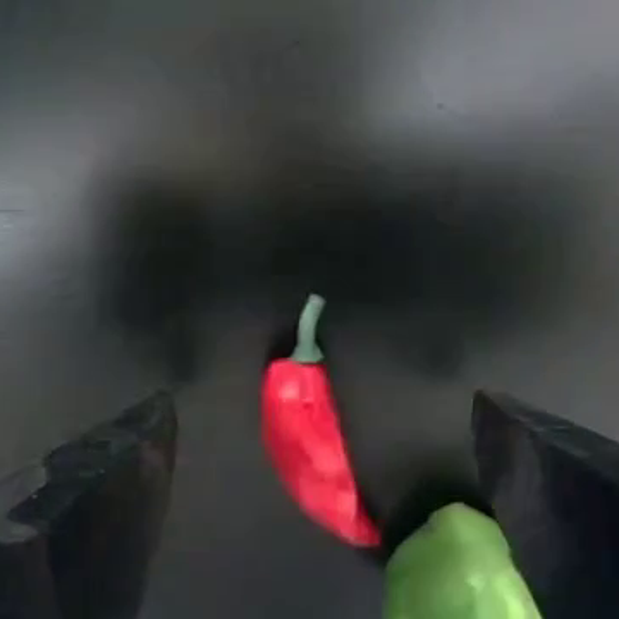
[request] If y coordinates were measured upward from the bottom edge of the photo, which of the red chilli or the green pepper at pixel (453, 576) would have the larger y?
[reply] The red chilli
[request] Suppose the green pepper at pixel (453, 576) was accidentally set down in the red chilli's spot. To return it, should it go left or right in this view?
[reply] Right
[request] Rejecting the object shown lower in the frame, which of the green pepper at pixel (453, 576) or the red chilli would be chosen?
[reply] The red chilli
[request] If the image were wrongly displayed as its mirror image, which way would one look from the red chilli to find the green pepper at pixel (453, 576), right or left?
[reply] Left
